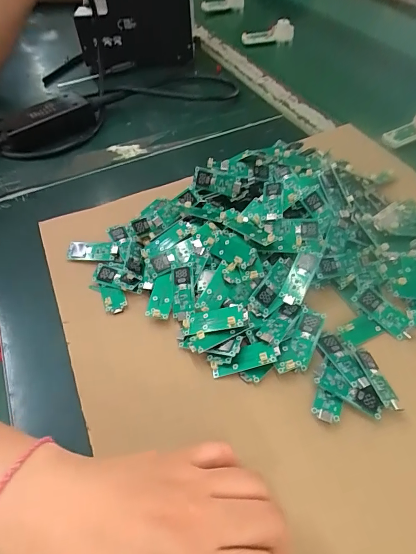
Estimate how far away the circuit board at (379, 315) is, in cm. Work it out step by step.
Edges: (356, 292), (410, 338)
Real size ≈ 5.6 cm
Size in pixels = √((410 - 356)² + (338 - 292)²) = 71 px
Focal length ≈ 380 px
Depth = focal length · real size / size in pixels = 380 · 5.6 / 71 = 30.0 cm
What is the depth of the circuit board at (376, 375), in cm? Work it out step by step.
Edges: (358, 347), (396, 411)
Real size ≈ 5.2 cm
Size in pixels = √((396 - 358)² + (411 - 347)²) = 74 px
Depth = focal length · real size / size in pixels = 380 · 5.2 / 74 = 26.7 cm
